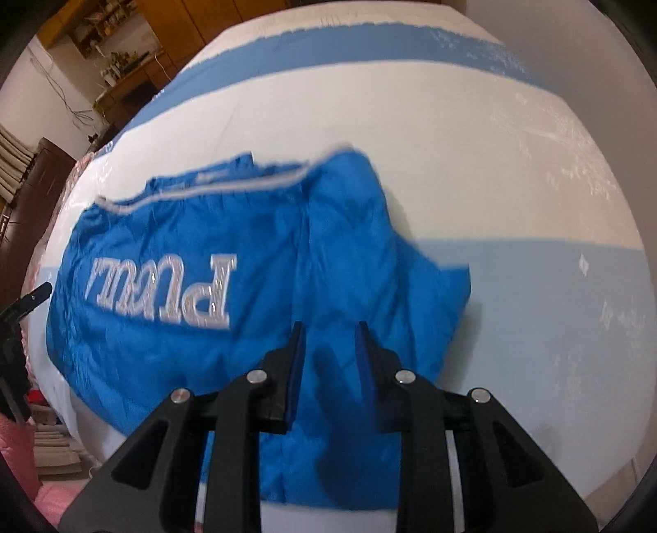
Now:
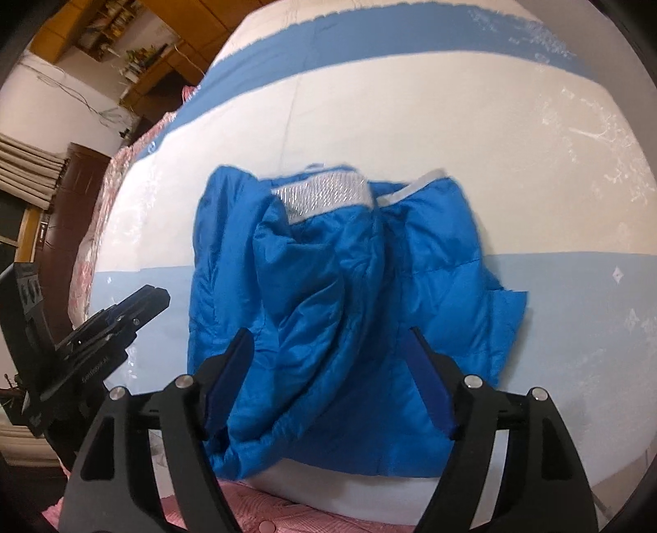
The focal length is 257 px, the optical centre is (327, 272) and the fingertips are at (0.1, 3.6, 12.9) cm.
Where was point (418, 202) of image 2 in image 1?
[323, 173]
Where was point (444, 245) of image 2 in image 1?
[348, 212]
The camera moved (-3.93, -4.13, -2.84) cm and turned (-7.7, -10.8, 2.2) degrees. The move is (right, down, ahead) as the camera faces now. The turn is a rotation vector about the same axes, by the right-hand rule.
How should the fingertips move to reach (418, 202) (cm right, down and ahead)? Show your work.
Same point in image 1: (323, 173)
Lens distortion: small
Corrected for the turn = (323, 173) rotated by (7.7, 10.8, -2.2) degrees = (368, 128)
Parallax in y = 128 − 202 = -74 px
Pixels from centre = 128 − 272 = -144 px
Depth = (focal length × move down − pixels from centre × move ahead) ÷ parallax = (257 × (-4.13) − (-144) × (-2.84)) ÷ (-74) = (-1061.41 − 408.96) ÷ (-74) = -1470.37 ÷ (-74) = 19.9 cm
Right of the camera ≈ 7.6 cm
Down from the camera ≈ -5.9 cm
From the fingertips = (right, down, depth) − fingertips = (7.6, -5.9, 19.9) − (0.1, 3.6, 12.9) = (7.5, -9.5, 7.0) cm
Between the fingers? no
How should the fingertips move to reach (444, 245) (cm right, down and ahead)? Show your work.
Same point in image 1: (348, 212)
Lens distortion: small
Corrected for the turn = (348, 212) rotated by (7.7, 10.8, -2.2) degrees = (397, 169)
Parallax in y = 169 − 245 = -76 px
Pixels from centre = 169 − 272 = -103 px
Depth = (focal length × move down − pixels from centre × move ahead) ÷ parallax = (257 × (-4.13) − (-103) × (-2.84)) ÷ (-76) = (-1061.41 − 292.52) ÷ (-76) = -1353.93 ÷ (-76) = 17.8 cm
Right of the camera ≈ 8.8 cm
Down from the camera ≈ -2.1 cm
From the fingertips = (right, down, depth) − fingertips = (8.8, -2.1, 17.8) − (0.1, 3.6, 12.9) = (8.7, -5.7, 4.9) cm
Between the fingers? no
